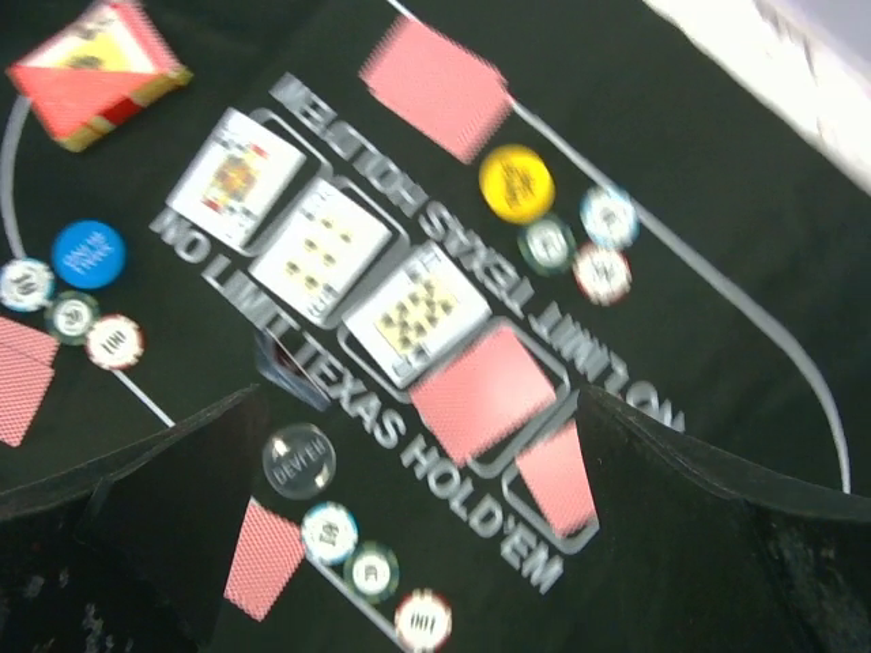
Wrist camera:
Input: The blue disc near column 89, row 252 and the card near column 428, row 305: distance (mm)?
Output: It comes to 252 mm.
